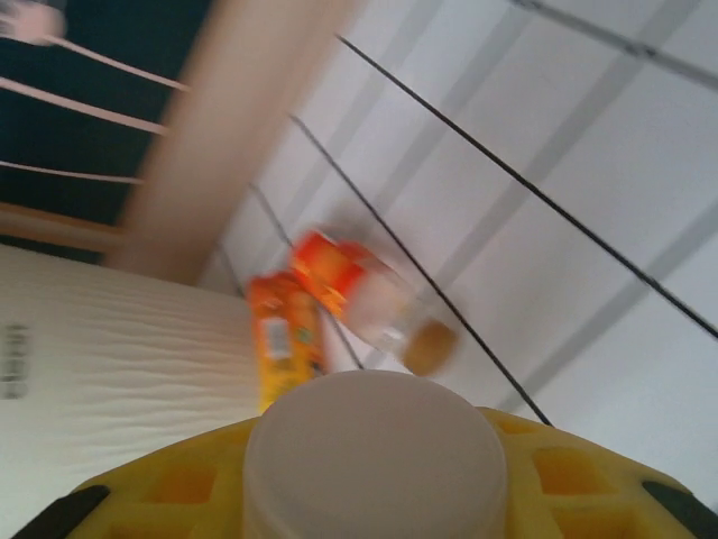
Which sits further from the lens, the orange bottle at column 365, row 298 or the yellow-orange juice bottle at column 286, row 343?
The yellow-orange juice bottle.
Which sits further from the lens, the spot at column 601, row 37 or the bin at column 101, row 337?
The bin at column 101, row 337.
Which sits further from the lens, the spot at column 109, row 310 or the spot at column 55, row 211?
The spot at column 55, row 211.
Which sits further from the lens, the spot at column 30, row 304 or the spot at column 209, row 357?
The spot at column 209, row 357.
